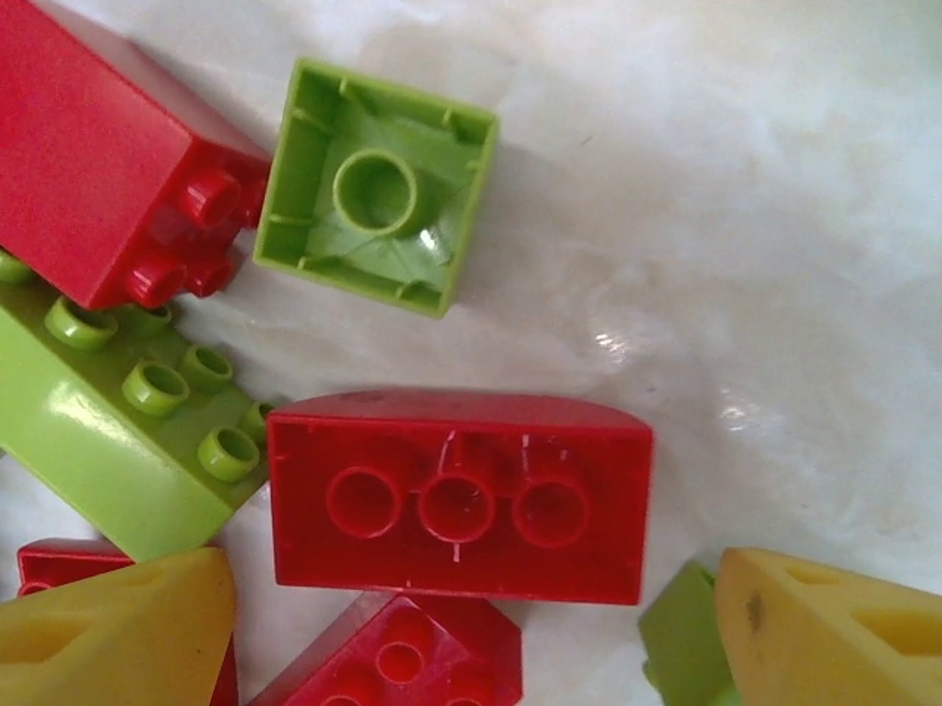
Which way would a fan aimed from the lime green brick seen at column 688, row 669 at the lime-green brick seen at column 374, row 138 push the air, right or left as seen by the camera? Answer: Left.
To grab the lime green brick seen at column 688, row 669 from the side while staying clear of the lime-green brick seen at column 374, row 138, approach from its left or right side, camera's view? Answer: Right.
